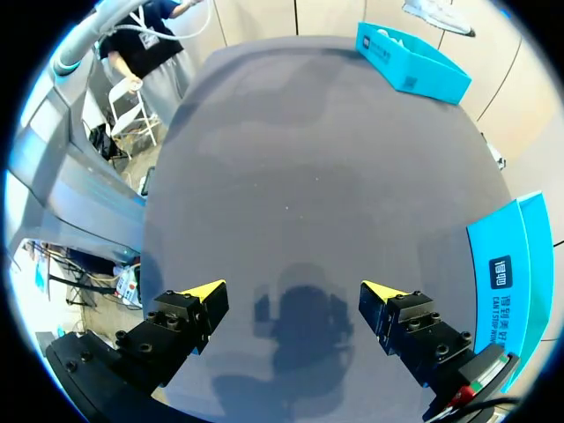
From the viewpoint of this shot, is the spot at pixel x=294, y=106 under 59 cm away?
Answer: Yes.
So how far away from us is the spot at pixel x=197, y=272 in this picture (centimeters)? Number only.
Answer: 25.5
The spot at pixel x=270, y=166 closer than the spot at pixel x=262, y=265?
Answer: No.
